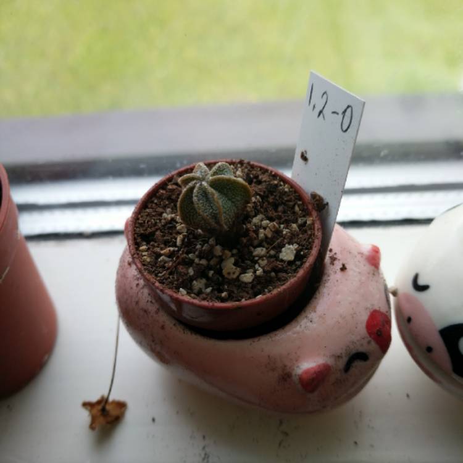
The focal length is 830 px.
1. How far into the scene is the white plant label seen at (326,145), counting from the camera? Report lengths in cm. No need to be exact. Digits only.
24
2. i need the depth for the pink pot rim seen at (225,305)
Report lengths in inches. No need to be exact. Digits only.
9
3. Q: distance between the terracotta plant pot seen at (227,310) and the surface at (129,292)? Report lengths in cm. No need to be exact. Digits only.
4
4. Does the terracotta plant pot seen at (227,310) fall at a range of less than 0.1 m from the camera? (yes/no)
no
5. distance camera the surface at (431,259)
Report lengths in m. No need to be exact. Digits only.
0.25
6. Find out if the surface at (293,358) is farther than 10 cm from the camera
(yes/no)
yes
